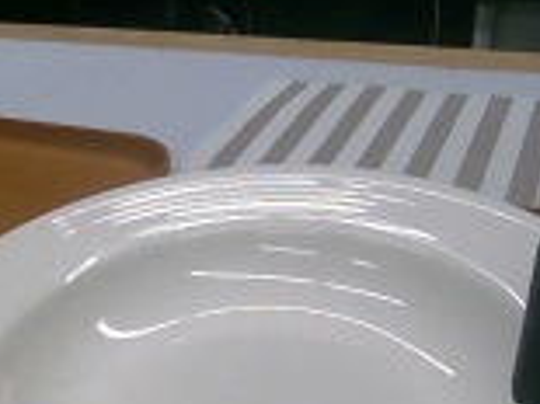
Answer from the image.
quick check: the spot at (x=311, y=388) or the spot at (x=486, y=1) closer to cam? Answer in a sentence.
Between the spot at (x=311, y=388) and the spot at (x=486, y=1), the one closer to the camera is the spot at (x=311, y=388).

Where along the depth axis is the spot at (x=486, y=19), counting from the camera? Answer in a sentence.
By my estimate, the spot at (x=486, y=19) is 69.4 inches from the camera.

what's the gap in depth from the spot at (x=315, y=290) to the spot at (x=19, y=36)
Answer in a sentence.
Taking the spot at (x=315, y=290) as the reference, the spot at (x=19, y=36) is farther away by 13.9 inches.

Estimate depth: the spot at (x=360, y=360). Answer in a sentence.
Relative to the camera, the spot at (x=360, y=360) sits at a depth of 9.1 inches.

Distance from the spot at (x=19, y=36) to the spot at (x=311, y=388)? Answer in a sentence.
The real-world distance between the spot at (x=311, y=388) and the spot at (x=19, y=36) is approximately 18.9 inches.

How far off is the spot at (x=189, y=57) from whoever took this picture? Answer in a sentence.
The spot at (x=189, y=57) sits 20.5 inches from the camera.

